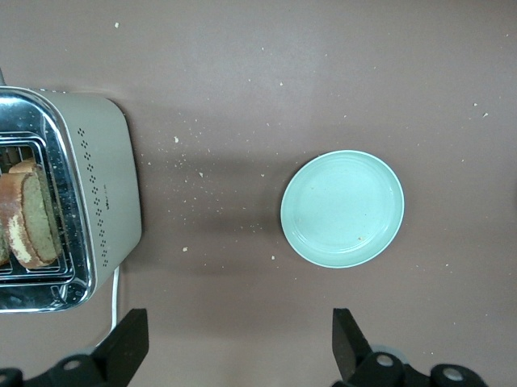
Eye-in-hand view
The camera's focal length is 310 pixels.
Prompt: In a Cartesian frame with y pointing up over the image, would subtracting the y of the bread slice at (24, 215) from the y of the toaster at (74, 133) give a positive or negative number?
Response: Positive.

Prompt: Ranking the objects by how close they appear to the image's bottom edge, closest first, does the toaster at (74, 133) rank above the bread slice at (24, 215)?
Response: No.

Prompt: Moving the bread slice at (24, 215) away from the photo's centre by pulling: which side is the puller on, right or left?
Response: Left.

